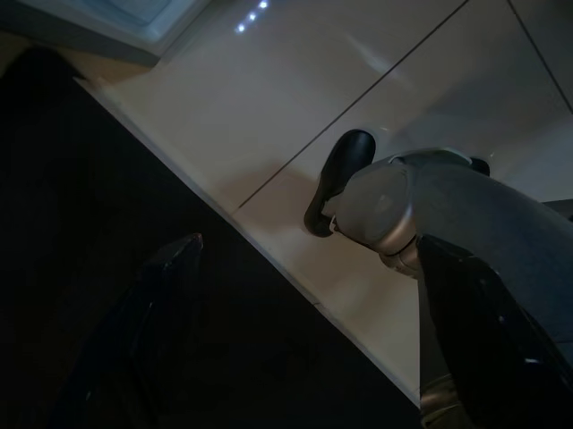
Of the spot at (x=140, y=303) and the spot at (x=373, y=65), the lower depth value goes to the spot at (x=140, y=303).
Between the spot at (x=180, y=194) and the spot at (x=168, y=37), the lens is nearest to the spot at (x=168, y=37).
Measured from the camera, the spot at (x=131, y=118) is 59.4 cm away.
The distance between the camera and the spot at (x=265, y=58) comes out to 57.0 cm.
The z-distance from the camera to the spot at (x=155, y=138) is 60.5 cm.
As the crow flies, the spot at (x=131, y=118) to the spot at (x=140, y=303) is 59.9 cm.
